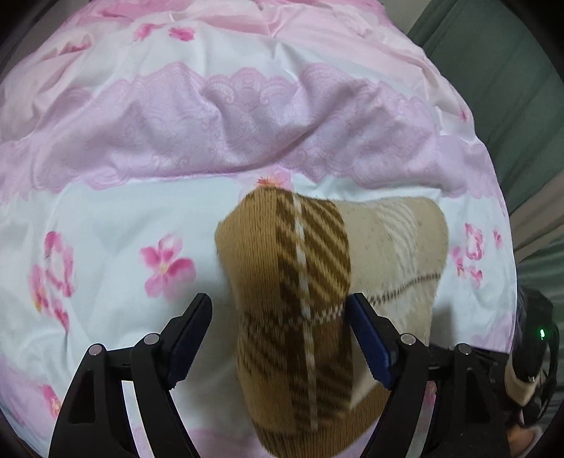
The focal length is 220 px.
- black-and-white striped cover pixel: Not in the image.
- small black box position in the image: Small black box not found.
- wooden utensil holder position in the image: Wooden utensil holder not found.
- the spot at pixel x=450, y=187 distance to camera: 225mm.
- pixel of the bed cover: x=106, y=218
